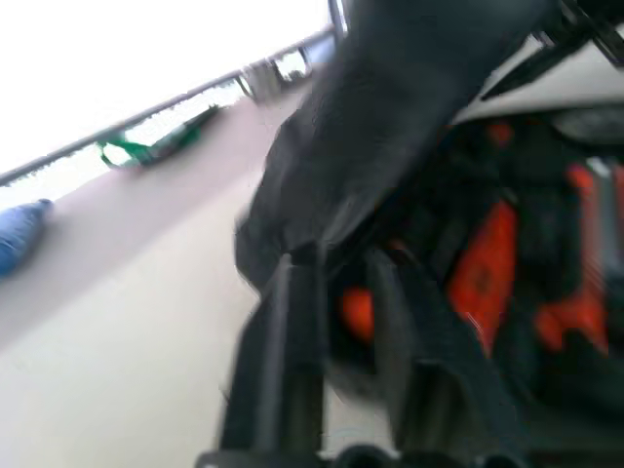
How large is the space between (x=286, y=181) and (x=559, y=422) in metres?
0.107

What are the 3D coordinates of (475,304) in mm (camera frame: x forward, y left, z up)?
(132, -57, -24)

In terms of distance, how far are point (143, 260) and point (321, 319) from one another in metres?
0.256

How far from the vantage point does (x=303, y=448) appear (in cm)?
6.1

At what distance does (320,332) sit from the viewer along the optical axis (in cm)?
6.9

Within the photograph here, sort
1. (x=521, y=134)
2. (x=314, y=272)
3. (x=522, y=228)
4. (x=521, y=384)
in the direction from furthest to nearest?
(x=521, y=134), (x=522, y=228), (x=521, y=384), (x=314, y=272)

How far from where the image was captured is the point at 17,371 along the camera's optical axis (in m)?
0.218

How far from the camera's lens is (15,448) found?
170 millimetres

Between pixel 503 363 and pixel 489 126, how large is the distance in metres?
0.175

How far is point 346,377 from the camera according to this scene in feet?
0.443

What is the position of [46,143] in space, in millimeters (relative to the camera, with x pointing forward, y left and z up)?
(701, 478, 168)

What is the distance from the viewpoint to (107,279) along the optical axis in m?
0.285

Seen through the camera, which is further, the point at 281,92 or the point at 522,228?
the point at 281,92

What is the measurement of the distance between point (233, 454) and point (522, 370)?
3.65 inches

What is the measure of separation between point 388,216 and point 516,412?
0.128m

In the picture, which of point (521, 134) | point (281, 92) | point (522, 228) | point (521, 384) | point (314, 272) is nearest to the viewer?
point (314, 272)

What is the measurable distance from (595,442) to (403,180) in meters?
0.084

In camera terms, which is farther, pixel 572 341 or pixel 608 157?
pixel 608 157

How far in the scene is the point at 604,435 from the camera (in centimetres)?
9.2

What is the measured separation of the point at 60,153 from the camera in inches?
28.28

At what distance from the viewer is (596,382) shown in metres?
0.103

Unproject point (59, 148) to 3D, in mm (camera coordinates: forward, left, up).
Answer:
(717, 463, 163)
